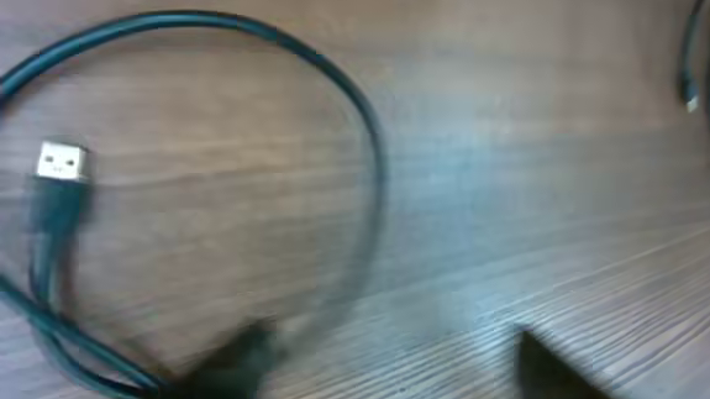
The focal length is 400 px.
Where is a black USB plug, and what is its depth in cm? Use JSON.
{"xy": [62, 168], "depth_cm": 14.9}
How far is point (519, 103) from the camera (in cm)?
27.3
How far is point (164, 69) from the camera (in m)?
0.163
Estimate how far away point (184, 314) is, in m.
0.179
